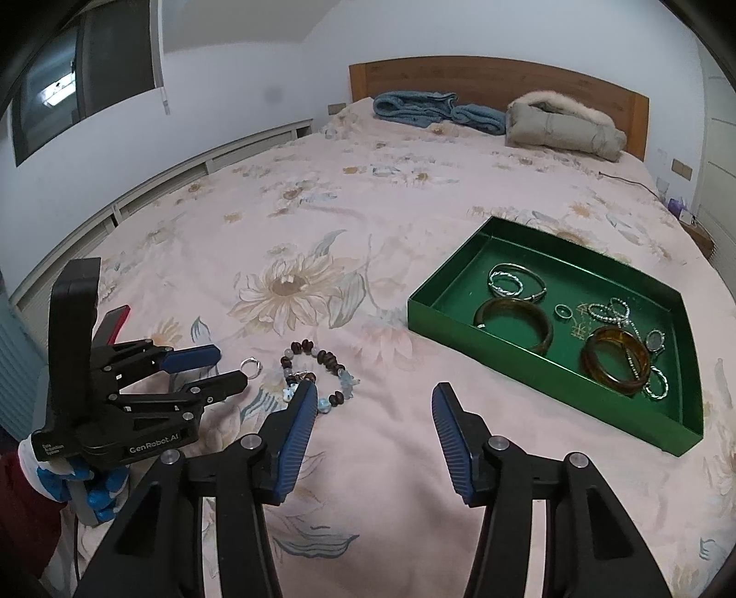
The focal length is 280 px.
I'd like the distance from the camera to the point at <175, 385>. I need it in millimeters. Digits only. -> 213
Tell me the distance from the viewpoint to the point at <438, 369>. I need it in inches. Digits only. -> 8.3
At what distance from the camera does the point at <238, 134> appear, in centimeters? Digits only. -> 140.6
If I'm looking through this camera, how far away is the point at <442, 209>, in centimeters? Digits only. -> 43.1
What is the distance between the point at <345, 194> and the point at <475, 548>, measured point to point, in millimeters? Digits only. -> 567
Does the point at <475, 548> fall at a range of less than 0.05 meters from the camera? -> No
